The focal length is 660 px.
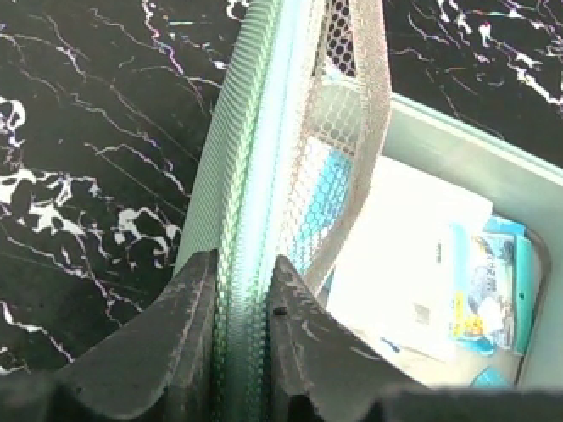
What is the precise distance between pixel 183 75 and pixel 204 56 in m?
0.022

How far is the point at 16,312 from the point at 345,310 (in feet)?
0.664

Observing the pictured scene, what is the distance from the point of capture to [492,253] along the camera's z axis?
0.428 metres

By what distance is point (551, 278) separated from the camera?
1.482ft

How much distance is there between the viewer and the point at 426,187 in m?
0.434

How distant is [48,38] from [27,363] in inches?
8.94

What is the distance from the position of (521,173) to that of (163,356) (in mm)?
369

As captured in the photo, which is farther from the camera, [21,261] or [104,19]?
[104,19]

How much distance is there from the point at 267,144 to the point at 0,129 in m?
0.362

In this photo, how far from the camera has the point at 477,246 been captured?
0.421 metres

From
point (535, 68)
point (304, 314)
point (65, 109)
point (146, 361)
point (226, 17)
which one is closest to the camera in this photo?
point (146, 361)

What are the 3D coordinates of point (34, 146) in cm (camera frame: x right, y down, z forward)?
(-16.7, -4.4, 43.6)

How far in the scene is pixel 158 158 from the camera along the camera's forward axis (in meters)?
0.451

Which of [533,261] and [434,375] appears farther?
[533,261]

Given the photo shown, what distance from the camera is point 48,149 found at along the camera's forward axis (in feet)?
1.435

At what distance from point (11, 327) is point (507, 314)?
1.010ft

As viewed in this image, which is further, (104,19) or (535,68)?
(535,68)

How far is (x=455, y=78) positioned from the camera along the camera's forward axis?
0.517 meters

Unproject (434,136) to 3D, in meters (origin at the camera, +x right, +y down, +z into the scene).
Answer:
(0.094, -0.046, 0.413)

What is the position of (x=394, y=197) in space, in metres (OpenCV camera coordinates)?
(0.071, -0.009, 0.423)

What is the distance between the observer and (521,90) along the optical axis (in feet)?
1.723

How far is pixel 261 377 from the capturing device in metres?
0.120

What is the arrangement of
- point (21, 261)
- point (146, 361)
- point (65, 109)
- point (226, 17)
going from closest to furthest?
point (146, 361) → point (21, 261) → point (65, 109) → point (226, 17)
